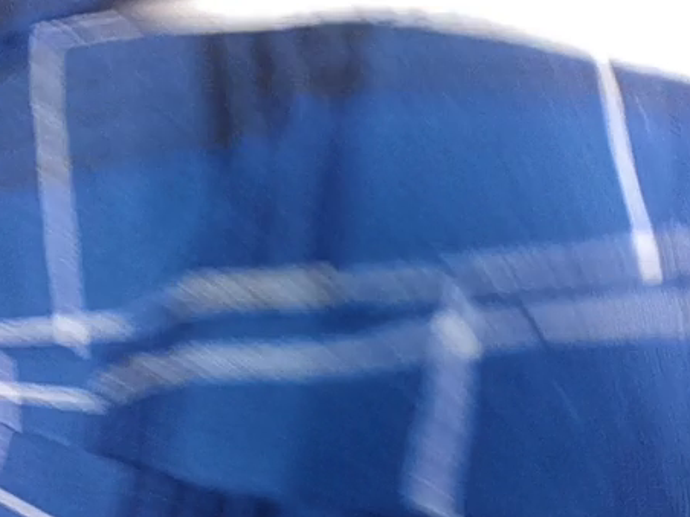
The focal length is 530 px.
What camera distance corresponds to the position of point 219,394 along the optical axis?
11.2cm

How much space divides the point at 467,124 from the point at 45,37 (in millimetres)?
122

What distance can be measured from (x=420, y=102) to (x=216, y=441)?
0.291 ft

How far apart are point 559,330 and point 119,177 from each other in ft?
0.355

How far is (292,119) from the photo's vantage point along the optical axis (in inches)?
4.74

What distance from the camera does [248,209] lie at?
0.117 m

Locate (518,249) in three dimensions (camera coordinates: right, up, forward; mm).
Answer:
(37, 2, 107)

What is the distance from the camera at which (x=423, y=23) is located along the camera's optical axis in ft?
0.422

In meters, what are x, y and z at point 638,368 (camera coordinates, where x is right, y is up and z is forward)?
(0.065, -0.023, 0.102)

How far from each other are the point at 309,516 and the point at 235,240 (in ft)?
0.208

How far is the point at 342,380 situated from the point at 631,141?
0.089 meters

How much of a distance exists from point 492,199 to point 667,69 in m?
0.075

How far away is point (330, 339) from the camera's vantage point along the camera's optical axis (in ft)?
0.361

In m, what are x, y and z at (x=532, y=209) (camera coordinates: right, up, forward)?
(0.040, 0.011, 0.108)

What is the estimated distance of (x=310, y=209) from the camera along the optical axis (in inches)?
4.54

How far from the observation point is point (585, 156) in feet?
0.362

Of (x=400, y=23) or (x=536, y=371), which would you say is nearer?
(x=536, y=371)

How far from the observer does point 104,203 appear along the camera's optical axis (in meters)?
0.121

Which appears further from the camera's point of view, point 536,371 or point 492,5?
point 492,5

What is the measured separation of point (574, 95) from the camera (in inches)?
4.60
